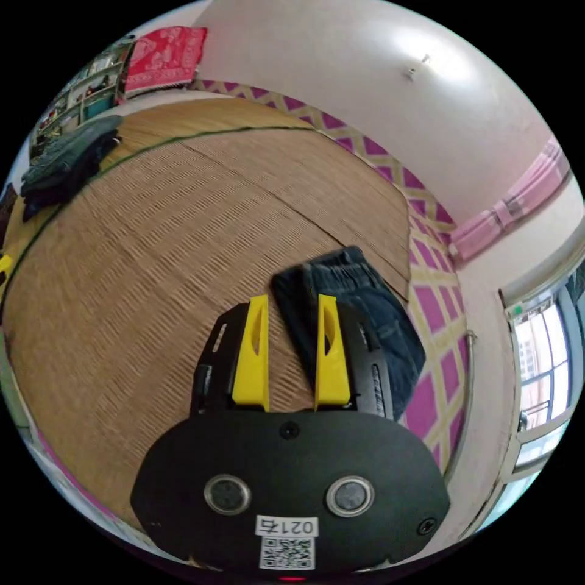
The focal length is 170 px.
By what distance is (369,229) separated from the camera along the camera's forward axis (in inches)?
20.46

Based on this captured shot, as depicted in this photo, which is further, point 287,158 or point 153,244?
point 287,158

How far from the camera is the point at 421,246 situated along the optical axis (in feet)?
2.428

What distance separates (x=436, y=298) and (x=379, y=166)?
1159mm

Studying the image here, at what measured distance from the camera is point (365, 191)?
687 mm

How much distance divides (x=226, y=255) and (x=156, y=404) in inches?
9.76

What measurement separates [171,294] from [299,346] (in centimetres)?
20.8

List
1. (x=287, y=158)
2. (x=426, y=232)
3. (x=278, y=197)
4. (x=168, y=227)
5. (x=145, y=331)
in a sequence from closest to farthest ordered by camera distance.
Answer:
(x=145, y=331) < (x=168, y=227) < (x=278, y=197) < (x=287, y=158) < (x=426, y=232)

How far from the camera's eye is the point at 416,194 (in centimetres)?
104.9

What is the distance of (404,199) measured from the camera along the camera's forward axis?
100.0cm

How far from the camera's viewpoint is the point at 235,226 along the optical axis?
304 mm

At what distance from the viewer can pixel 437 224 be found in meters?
1.105

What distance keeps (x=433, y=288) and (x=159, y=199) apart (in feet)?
3.140

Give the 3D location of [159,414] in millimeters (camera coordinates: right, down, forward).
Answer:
(-167, 145, 145)

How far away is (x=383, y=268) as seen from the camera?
45.2cm

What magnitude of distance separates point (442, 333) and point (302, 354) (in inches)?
23.47

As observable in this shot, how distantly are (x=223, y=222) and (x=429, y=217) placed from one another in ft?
5.331

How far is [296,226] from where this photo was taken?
0.372 m

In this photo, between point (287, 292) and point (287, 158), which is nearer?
point (287, 292)

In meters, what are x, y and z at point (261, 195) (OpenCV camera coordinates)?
(-0.077, -0.249, 0.374)

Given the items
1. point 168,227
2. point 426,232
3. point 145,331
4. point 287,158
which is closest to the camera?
point 145,331

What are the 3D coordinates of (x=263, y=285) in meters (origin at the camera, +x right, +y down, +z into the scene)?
(-0.049, -0.020, 0.279)

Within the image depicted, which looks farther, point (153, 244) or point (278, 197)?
point (278, 197)
